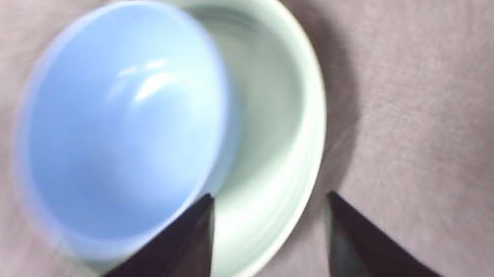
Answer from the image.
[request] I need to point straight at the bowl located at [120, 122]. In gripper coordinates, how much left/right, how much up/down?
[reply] left: 0.096 meters / down: 0.046 meters
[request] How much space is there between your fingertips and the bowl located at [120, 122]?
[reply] 0.194 meters
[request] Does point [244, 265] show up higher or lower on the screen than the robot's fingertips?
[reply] lower
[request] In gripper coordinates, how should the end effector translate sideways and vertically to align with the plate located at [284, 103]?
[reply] right: 0.009 meters / down: 0.022 meters
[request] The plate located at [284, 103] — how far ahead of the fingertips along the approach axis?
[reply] 0.135 meters
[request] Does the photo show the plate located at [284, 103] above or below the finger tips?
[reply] above
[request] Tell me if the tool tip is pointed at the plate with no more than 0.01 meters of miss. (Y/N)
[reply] N
